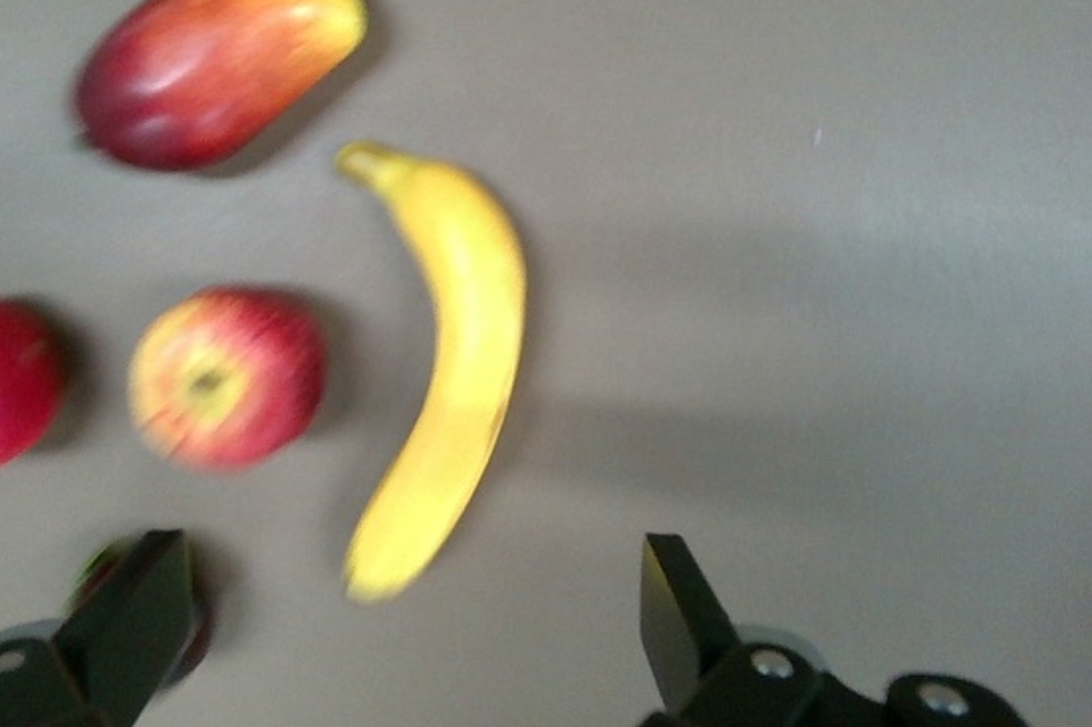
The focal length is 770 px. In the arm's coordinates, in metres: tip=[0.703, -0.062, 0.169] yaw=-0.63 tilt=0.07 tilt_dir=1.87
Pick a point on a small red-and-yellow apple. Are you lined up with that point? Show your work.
Small red-and-yellow apple: at (229, 364)
Where the gripper would land: (458, 422)
Offset right in the image ≈ -0.082 m
Offset up in the image ≈ 0.028 m
Image right, in the arm's axes = (cos(yaw), sin(yaw)) = (cos(-0.63), sin(-0.63)) = (0.808, -0.589)
Image up, in the arm's axes = (-sin(yaw), cos(yaw)) = (0.589, 0.808)
Move = offset right × image right + offset up × image up = -0.082 × (0.808, -0.589) + 0.028 × (0.589, 0.808) = (-0.050, 0.071) m
Target = tip + move = (0.703, -0.062) + (-0.050, 0.071) = (0.653, 0.009) m
Distance to move = √((-0.050)² + 0.071²) = 0.087 m
Lined up (within 0.02 m)? 0.087 ≥ 0.02, so no
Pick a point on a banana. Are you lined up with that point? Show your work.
Banana: at (459, 235)
Where the gripper would land: (458, 422)
Offset right in the image ≈ 0.002 m
Offset up in the image ≈ 0.073 m
Image right, in the arm's axes = (cos(yaw), sin(yaw)) = (cos(-0.63), sin(-0.63)) = (0.808, -0.589)
Image up, in the arm's axes = (-sin(yaw), cos(yaw)) = (0.589, 0.808)
Move = offset right × image right + offset up × image up = 0.002 × (0.808, -0.589) + 0.073 × (0.589, 0.808) = (0.045, 0.058) m
Target = tip + move = (0.703, -0.062) + (0.045, 0.058) = (0.748, -0.004) m
Distance to move = √(0.045² + 0.058²) = 0.073 m
Lined up (within 0.02 m)? 0.073 ≥ 0.02, so no
